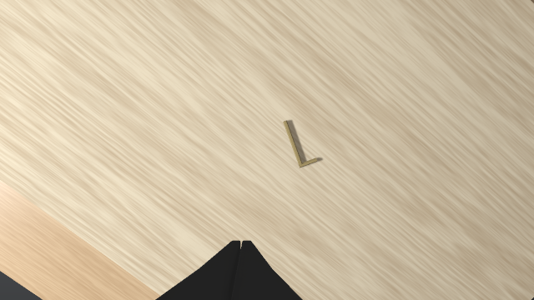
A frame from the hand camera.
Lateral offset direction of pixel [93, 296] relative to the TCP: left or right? left
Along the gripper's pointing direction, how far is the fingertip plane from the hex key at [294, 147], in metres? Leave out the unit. 0.144
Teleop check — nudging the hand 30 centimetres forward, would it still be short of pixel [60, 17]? No
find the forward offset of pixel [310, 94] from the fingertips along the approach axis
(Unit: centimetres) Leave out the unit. 14.6
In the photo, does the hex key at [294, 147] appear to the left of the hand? No
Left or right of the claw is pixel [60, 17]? left
